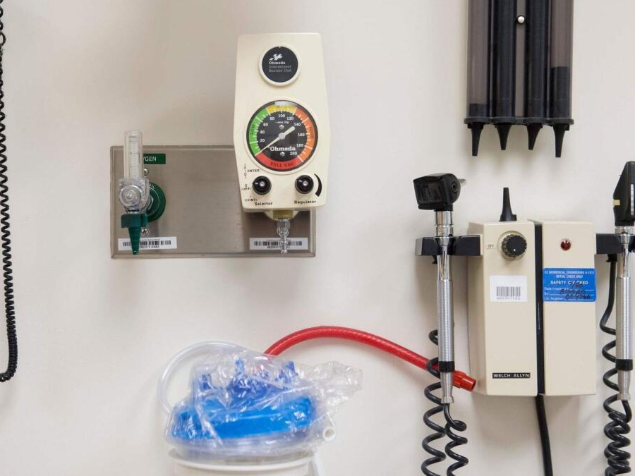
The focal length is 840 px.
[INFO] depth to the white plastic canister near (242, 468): 740 millimetres
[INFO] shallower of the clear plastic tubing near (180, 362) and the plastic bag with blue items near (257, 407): the plastic bag with blue items
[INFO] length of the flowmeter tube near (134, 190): 124 millimetres
